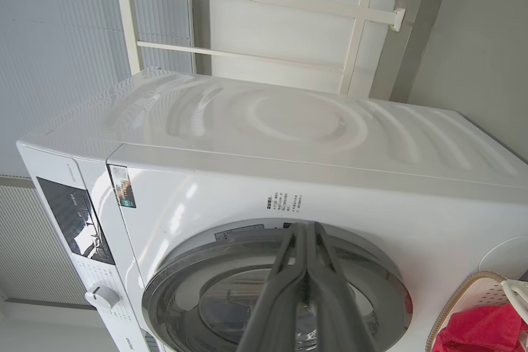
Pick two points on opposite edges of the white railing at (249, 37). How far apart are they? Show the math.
Actual size: about 84.4 cm
Opposite edges: (125, 37), (360, 37)
Size in the image = 360 - 125 = 235 px
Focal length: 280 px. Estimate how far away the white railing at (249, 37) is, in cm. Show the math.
Depth = focal length * actual size / size in the image = 280 * 84.4 / 235 = 100.6 cm
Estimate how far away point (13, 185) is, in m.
1.39
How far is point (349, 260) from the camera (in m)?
0.39
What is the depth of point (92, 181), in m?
0.38
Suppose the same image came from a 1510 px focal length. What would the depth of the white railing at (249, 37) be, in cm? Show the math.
Depth = focal length * actual size / size in the image = 1510 * 84.4 / 235 = 542.3 cm
